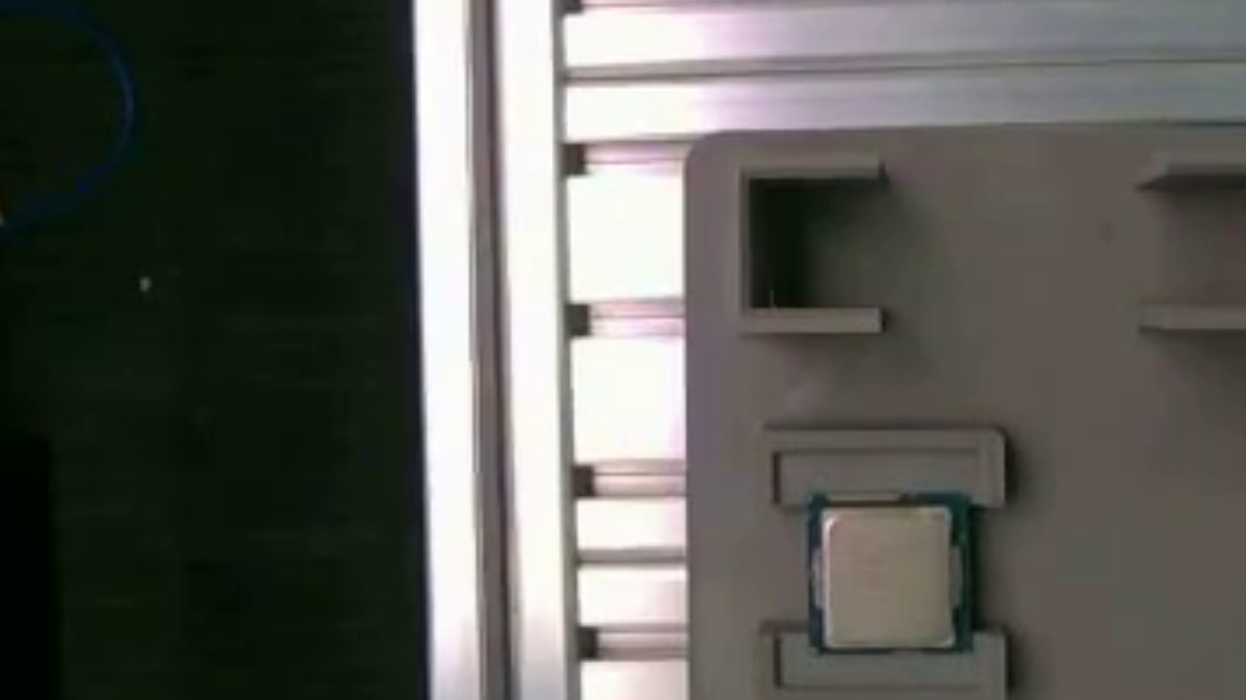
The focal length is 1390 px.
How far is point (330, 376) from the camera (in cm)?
120.1
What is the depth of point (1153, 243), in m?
0.330
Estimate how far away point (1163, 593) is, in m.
0.330
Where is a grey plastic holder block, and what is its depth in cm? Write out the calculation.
Location: (813, 460)
Opposite edges: (768, 469), (1006, 469)
Size in the image = 1006 − 768 = 238 px
Actual size ≈ 5.5 cm
Depth = focal length × actual size / size in the image = 1390 × 5.5 / 238 = 32.1 cm
